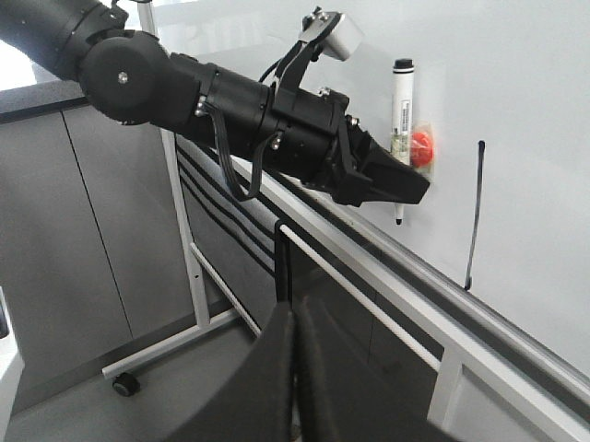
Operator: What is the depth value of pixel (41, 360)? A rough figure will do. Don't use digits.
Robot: One thousand one hundred eleven millimetres
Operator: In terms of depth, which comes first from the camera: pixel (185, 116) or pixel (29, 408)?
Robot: Pixel (185, 116)
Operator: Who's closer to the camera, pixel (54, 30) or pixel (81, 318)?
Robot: Pixel (54, 30)
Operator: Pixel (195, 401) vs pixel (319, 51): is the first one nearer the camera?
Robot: No
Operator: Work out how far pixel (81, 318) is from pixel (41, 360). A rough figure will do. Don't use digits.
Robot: One hundred forty-three millimetres
